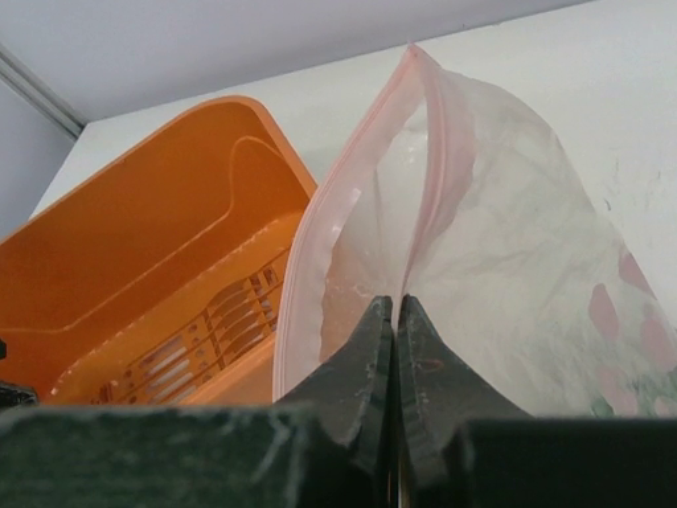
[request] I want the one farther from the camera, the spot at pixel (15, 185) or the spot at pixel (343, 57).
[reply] The spot at pixel (15, 185)
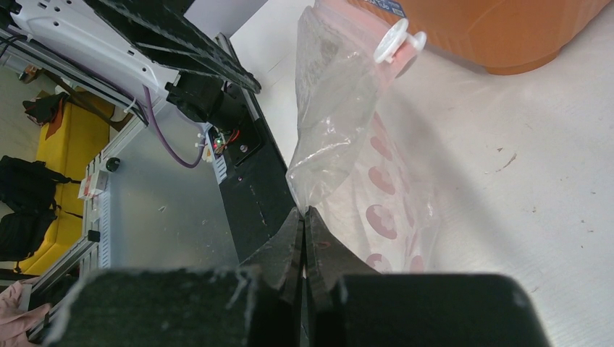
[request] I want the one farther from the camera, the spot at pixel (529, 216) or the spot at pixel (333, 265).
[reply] The spot at pixel (529, 216)
